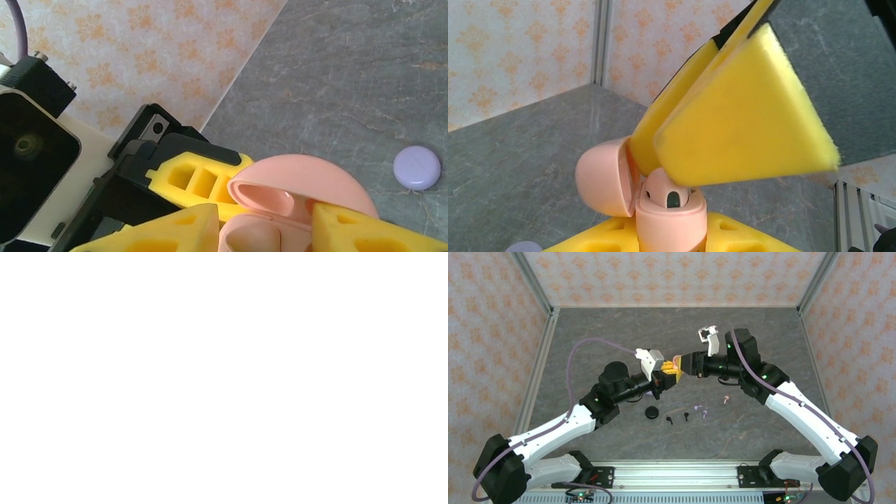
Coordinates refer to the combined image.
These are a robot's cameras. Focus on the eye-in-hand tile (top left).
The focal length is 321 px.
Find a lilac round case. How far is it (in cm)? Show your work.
Pixel: (416, 167)
Edge pixels: (416, 146), (416, 191)
Span in the image = 191 − 146 = 45 px
True span ≈ 4.9 cm
Distance from the camera = focal length × true span ÷ span in the image = 321 × 4.9 ÷ 45 = 35.0 cm
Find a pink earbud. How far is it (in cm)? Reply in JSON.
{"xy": [255, 248], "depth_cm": 9.5}
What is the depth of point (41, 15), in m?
0.561
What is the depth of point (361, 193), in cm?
9.1
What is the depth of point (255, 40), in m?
0.807
